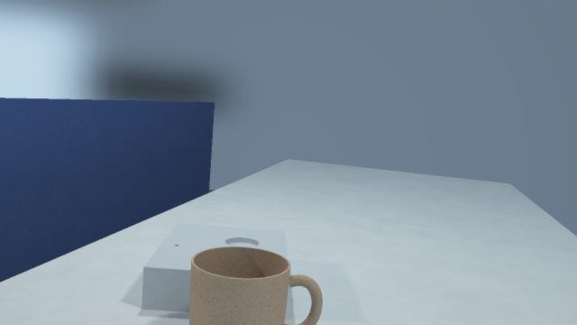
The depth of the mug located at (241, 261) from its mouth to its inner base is 7.4 centimeters.
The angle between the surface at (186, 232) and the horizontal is 0 degrees.
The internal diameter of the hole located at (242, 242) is 4.1 centimeters.
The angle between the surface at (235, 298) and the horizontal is 89 degrees.
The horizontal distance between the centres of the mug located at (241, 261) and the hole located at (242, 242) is 17.3 centimeters.
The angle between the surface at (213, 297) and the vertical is 1 degree.
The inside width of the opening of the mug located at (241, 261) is 8.1 centimeters.
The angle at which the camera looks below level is 7 degrees.
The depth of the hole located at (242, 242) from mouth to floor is 0.6 centimeters.
